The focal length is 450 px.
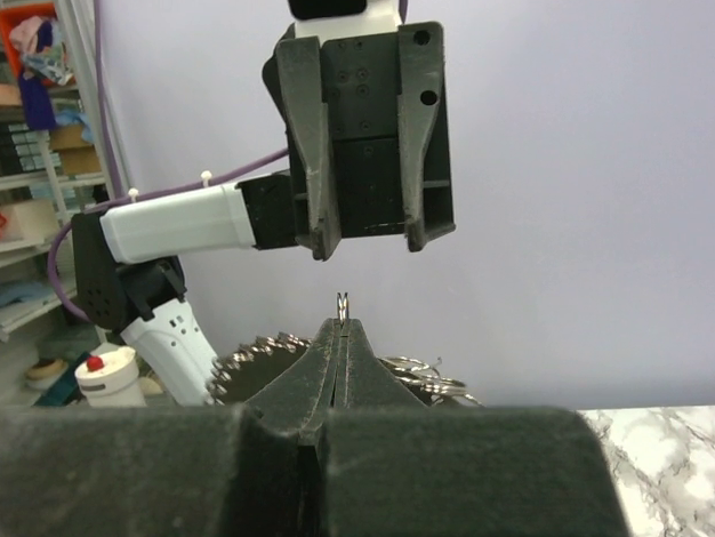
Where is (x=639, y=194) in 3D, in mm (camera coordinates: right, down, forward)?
(410, -107, 644)

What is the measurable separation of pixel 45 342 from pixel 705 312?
3.259 metres

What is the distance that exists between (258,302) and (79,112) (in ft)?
6.491

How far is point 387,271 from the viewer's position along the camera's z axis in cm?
72.7

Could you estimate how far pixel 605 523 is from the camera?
0.028 meters

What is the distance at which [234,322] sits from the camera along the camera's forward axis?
0.790 meters

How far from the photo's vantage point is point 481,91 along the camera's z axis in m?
0.624

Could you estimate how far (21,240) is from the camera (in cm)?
225.8

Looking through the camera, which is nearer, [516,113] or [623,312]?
[516,113]

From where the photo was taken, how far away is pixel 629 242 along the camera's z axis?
667 mm

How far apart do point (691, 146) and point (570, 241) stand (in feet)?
0.662

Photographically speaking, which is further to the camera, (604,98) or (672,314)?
(672,314)

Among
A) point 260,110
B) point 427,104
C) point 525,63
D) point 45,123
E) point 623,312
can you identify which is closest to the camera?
point 427,104

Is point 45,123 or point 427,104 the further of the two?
point 45,123

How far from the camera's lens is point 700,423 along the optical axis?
0.655 metres

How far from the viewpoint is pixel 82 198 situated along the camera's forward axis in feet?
8.510

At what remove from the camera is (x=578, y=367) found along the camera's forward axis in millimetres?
742

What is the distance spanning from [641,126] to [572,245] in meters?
0.187

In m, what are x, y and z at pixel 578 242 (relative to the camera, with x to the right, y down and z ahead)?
(0.336, -0.039, 0.676)

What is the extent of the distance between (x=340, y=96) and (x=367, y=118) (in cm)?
1.7

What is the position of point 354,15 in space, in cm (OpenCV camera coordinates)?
(-0.2, -13.6, 24.0)

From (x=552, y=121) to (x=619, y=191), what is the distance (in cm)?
14.5

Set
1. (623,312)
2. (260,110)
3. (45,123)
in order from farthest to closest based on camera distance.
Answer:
(45,123) > (623,312) > (260,110)
